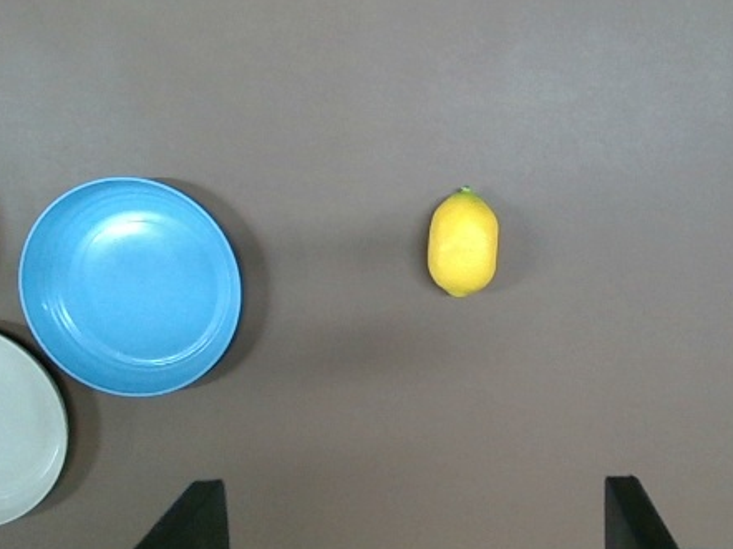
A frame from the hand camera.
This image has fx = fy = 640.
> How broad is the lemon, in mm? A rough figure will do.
~58 mm.
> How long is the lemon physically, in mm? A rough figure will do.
~93 mm.
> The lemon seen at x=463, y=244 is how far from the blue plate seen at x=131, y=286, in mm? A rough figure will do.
~311 mm.
